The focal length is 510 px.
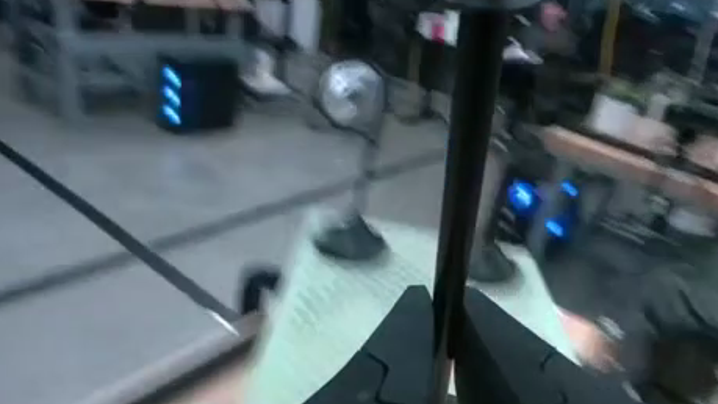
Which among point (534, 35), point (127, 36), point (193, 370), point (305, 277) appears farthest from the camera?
point (534, 35)

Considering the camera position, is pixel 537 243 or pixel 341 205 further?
pixel 341 205

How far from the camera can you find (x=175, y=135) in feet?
10.81

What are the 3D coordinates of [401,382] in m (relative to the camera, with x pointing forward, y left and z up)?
(0.064, -0.005, -0.023)

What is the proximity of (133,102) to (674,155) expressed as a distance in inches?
134.22

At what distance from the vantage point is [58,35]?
288.1cm

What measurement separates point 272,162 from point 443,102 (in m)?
2.27

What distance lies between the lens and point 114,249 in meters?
2.10

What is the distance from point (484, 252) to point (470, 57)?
40.2cm

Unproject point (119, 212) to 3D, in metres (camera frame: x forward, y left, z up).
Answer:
(2.362, 1.074, -0.049)

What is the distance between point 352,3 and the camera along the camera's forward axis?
16.763ft

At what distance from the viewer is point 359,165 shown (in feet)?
11.30

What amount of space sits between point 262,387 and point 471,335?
0.26 metres

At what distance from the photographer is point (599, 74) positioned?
3897 mm

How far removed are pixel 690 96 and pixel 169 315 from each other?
1.95 m

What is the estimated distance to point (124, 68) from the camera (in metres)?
3.33

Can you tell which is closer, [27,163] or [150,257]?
[150,257]

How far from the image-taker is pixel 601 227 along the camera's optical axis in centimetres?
256.7

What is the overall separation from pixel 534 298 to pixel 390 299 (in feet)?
0.44

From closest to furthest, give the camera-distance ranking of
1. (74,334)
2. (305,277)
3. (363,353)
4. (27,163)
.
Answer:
1. (363,353)
2. (305,277)
3. (74,334)
4. (27,163)

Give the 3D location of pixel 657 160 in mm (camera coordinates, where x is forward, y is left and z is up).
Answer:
(1587, -977, 136)

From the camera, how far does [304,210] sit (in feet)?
8.85
